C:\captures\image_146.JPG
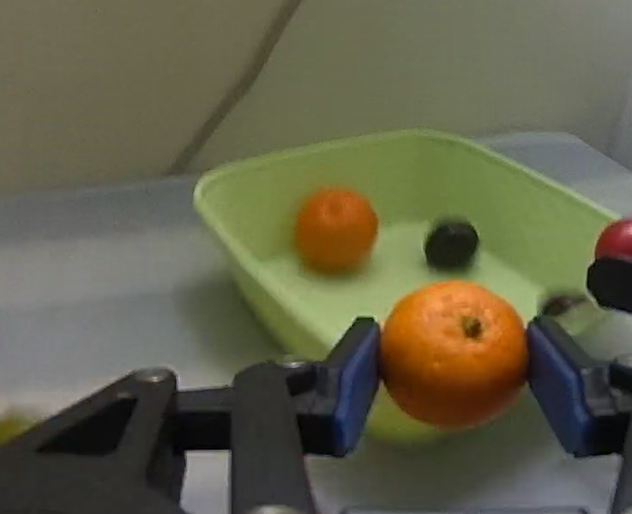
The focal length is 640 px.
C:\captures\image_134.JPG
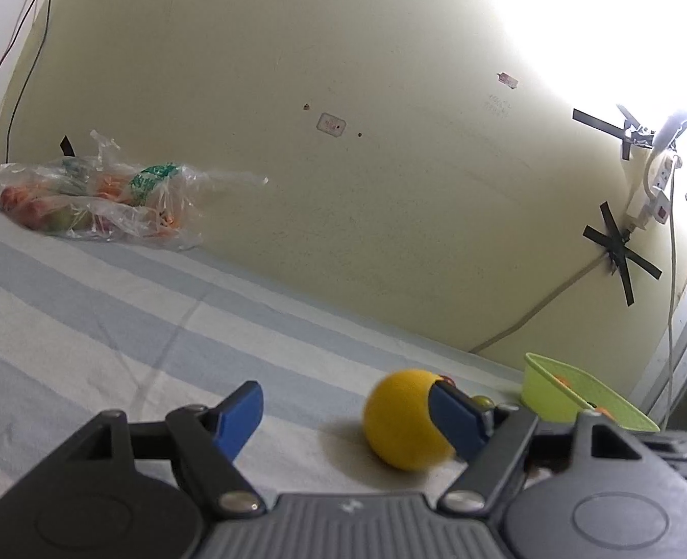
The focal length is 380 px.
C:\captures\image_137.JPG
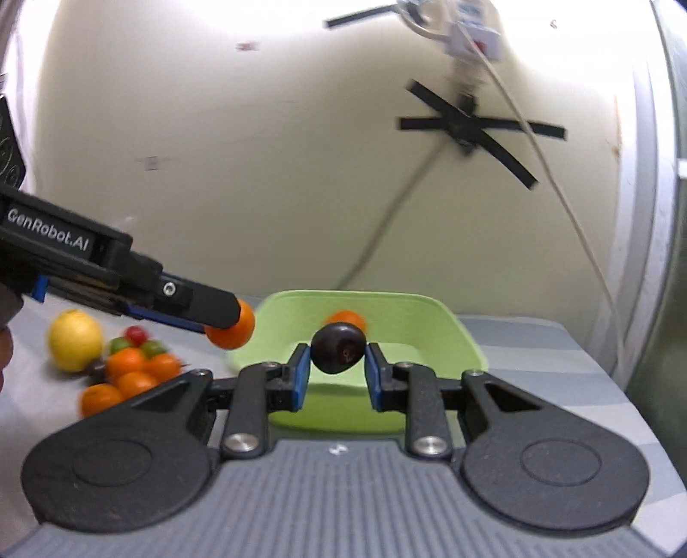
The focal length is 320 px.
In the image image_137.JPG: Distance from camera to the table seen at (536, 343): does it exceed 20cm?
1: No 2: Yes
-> 2: Yes
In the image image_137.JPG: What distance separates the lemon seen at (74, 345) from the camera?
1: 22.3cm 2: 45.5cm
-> 1: 22.3cm
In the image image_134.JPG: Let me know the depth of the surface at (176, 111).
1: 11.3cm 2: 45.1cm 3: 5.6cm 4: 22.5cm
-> 2: 45.1cm
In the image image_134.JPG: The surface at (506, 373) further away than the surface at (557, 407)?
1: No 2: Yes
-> 2: Yes
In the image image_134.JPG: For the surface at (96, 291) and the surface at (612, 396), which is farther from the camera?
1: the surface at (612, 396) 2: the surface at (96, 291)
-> 1: the surface at (612, 396)
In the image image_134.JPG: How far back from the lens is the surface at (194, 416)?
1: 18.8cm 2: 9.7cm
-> 2: 9.7cm
